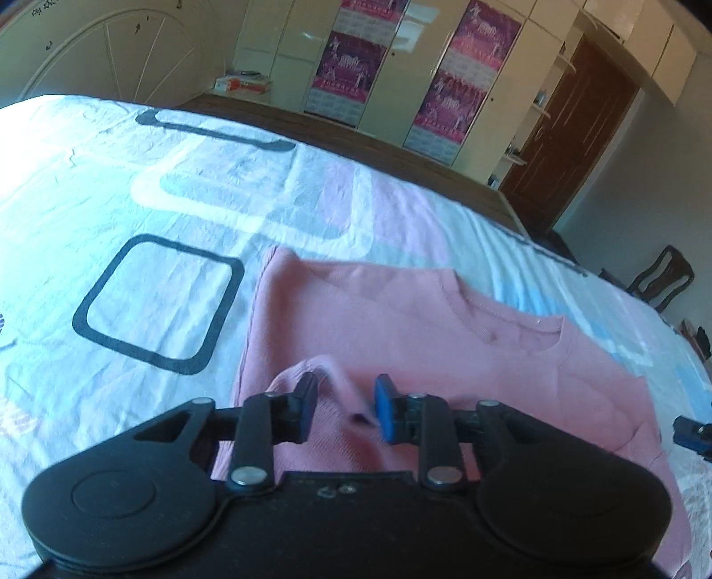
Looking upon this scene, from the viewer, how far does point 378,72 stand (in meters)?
1.851

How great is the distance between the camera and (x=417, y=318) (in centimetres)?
27.1

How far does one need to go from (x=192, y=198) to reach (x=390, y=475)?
30.8cm

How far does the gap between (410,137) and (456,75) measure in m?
0.600

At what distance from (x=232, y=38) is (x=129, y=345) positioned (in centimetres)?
236.0

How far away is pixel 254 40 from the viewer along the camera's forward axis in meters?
1.690

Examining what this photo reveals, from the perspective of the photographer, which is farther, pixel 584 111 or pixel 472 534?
pixel 584 111

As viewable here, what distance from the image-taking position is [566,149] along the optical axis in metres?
2.452

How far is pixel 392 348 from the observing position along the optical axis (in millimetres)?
241

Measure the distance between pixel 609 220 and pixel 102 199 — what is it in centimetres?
353.6

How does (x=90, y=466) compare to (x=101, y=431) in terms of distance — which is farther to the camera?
(x=101, y=431)

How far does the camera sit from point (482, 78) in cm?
179.2

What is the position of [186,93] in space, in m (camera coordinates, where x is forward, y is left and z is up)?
(1.373, 0.880, 1.133)

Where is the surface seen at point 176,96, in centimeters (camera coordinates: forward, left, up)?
(128.5, 88.4, 105.5)

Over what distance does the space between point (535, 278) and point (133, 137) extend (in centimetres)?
57.7

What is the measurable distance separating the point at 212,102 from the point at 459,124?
1.677m

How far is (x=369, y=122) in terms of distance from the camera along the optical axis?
83.23 inches

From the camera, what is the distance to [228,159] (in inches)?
13.89

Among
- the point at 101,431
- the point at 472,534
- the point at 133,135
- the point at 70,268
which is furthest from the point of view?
the point at 133,135

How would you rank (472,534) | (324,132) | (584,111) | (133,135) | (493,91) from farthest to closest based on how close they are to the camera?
(584,111), (493,91), (324,132), (133,135), (472,534)

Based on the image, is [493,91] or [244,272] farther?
[493,91]

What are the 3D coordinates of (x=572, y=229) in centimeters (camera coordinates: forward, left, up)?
(287.6, -237.9, 77.4)

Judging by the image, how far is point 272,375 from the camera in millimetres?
186
